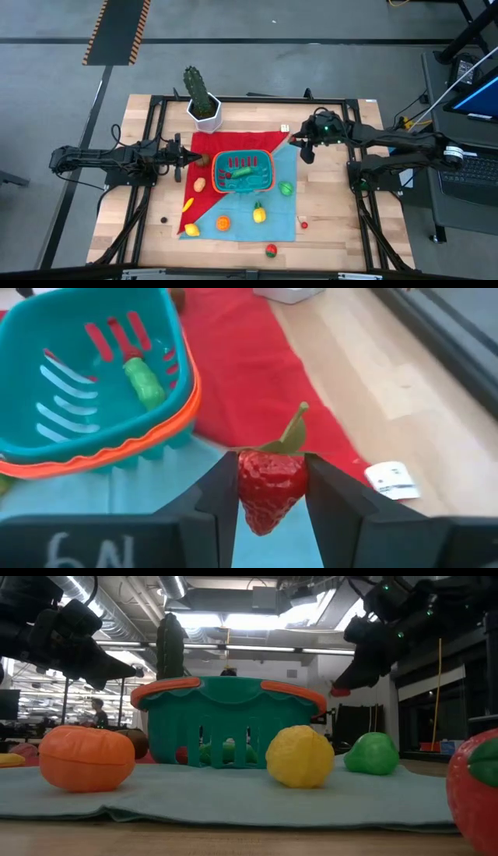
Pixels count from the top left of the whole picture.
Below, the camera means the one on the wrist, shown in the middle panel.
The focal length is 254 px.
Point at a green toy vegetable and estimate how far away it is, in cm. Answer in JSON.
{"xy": [144, 380], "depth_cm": 29.1}
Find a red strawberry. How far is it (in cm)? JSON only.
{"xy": [268, 485], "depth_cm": 9.5}
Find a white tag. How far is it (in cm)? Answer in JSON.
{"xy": [393, 481], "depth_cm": 24.0}
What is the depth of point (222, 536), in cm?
7.2
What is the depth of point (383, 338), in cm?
33.8
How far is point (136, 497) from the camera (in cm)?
25.0
